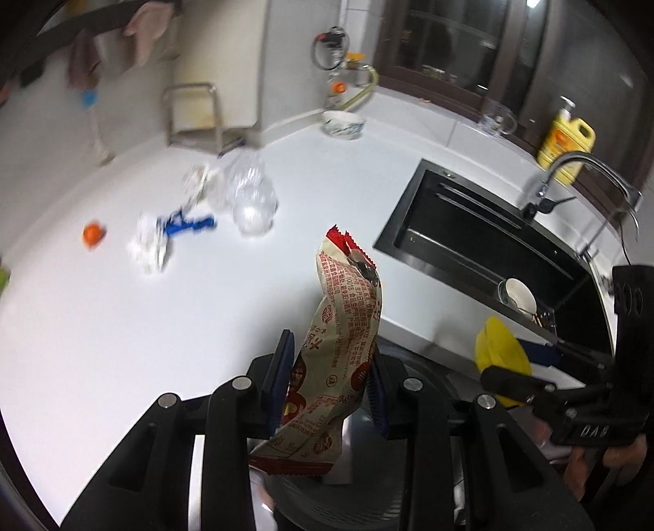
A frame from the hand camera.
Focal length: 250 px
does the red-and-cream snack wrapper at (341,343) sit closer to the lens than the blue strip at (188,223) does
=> Yes
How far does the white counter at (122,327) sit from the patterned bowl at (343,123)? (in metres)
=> 0.597m
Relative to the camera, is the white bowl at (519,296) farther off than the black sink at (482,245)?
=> No
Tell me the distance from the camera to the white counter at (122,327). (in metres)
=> 0.202m
